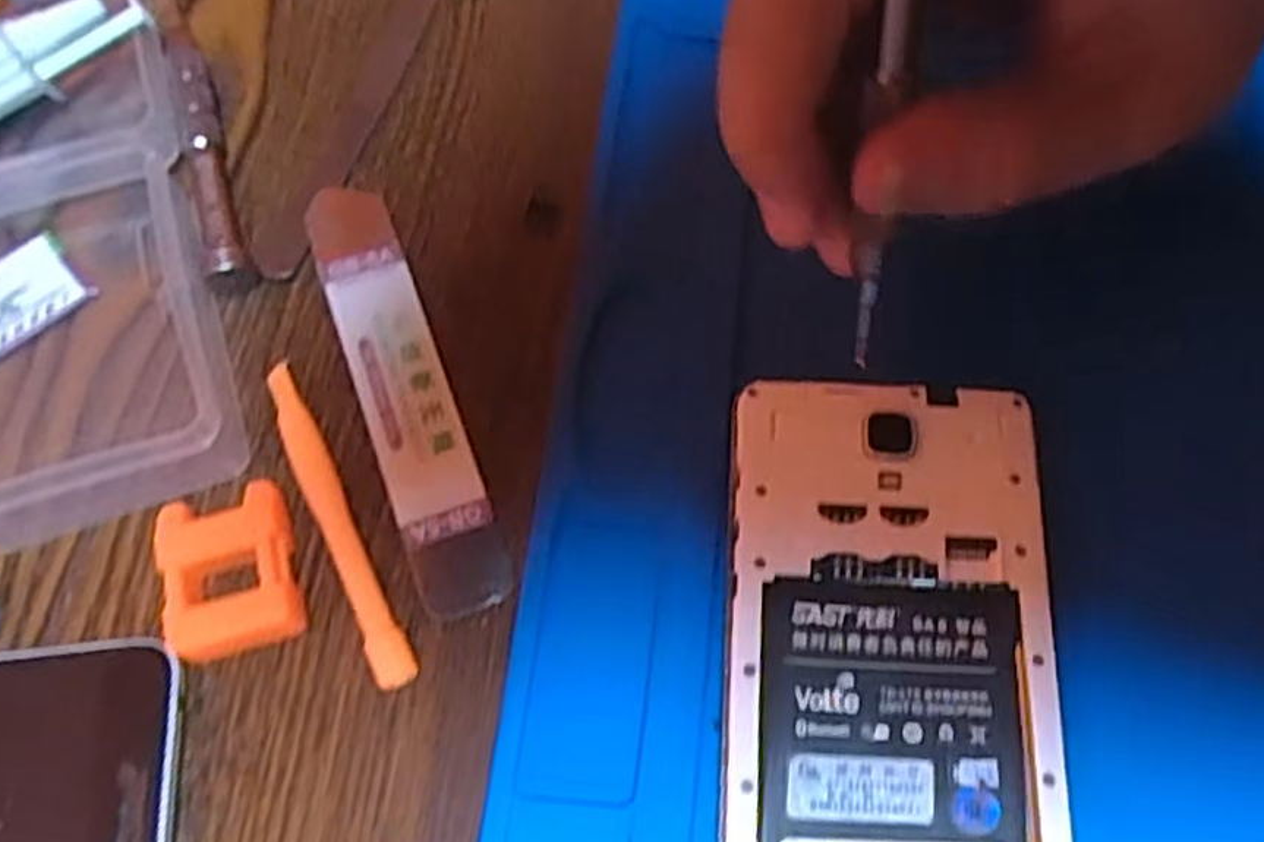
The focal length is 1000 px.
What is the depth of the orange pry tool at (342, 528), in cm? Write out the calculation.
Edge pixels: (268, 372), (404, 689)
Actual size across the line of sight ≈ 7.7 cm
Apparent size = √((404 - 268)² + (689 - 372)²) = 345 px
Depth = focal length × actual size / apparent size = 1000 × 7.7 / 345 = 22.3 cm
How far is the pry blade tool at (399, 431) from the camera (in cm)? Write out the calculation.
Edge pixels: (336, 188), (478, 612)
Actual size across the line of sight ≈ 10.7 cm
Apparent size = √((478 - 336)² + (612 - 188)²) = 447 px
Depth = focal length × actual size / apparent size = 1000 × 10.7 / 447 = 23.9 cm
